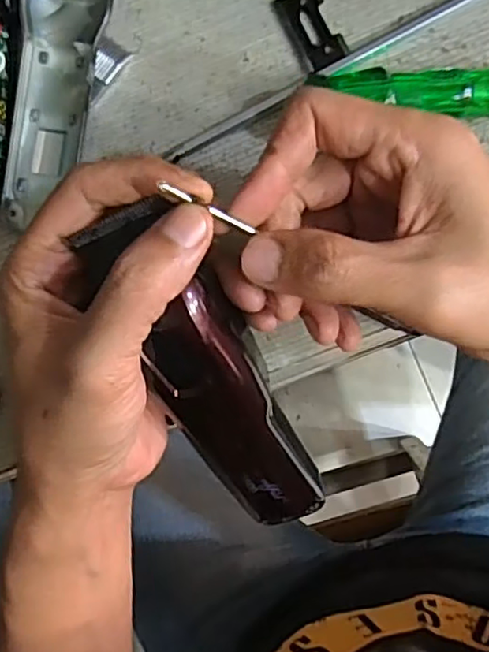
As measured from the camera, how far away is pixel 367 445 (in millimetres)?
1167

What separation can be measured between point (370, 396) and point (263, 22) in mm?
945

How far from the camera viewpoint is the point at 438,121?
0.21m

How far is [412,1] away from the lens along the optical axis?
0.30 m

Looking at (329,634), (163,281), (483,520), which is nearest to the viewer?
(163,281)

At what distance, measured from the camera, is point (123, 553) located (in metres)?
0.29

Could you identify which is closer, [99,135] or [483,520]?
[99,135]

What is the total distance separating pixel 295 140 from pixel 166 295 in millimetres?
70

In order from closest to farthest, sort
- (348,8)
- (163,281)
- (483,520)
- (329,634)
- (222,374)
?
(163,281), (222,374), (348,8), (329,634), (483,520)

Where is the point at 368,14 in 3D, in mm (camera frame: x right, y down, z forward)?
(59, -148, 300)

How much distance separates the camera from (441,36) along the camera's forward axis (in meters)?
0.29

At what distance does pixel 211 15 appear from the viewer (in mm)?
308

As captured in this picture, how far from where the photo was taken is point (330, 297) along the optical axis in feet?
0.71

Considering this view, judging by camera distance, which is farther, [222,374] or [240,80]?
[240,80]

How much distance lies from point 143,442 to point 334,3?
22.2cm

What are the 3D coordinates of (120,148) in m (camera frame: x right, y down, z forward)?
(-0.061, -0.087, 0.308)

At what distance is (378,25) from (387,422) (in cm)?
94.8

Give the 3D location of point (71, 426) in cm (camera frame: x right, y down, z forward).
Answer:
(-6.1, 3.5, 22.1)

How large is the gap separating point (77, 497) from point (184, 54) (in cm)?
21.2

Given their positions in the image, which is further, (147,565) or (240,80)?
(147,565)

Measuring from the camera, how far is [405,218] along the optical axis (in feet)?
0.73

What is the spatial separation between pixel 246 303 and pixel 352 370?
0.98 m

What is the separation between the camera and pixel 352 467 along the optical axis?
1.04 meters
